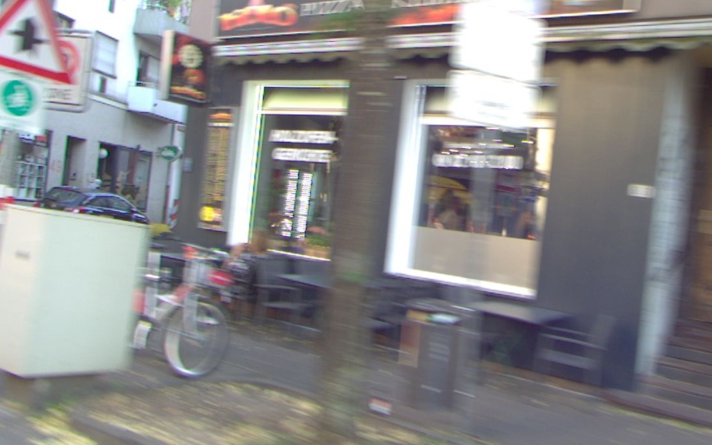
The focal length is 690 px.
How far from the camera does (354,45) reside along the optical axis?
393 centimetres

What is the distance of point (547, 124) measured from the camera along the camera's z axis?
7.17 meters

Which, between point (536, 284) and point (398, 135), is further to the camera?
point (398, 135)

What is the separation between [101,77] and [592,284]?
2376 centimetres

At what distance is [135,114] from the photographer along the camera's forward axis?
28521 millimetres

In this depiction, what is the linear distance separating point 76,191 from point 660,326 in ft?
62.4

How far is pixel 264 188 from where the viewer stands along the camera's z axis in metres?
10.4

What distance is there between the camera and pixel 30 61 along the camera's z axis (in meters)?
5.84

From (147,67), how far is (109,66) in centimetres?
228

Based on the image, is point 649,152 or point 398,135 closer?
point 649,152

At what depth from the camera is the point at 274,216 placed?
32.8 ft

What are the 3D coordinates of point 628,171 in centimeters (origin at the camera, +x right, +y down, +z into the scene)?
(261, -48, 628)

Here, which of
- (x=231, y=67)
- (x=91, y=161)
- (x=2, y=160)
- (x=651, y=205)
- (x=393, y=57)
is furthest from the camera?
(x=91, y=161)

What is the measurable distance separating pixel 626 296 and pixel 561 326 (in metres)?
0.73

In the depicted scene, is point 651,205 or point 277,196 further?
point 277,196

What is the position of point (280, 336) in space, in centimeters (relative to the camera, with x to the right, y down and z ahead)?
(-83, 126, 808)

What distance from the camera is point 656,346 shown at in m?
6.35

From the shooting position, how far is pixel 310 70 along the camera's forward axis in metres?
9.11

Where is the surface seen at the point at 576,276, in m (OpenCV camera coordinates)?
(2.18, 0.52, 6.55)

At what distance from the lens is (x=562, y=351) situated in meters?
6.60

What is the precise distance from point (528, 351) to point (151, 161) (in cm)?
2547

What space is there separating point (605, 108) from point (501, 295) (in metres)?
2.21

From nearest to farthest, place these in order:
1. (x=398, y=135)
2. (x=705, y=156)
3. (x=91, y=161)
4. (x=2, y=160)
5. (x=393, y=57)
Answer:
(x=393, y=57) < (x=705, y=156) < (x=398, y=135) < (x=2, y=160) < (x=91, y=161)
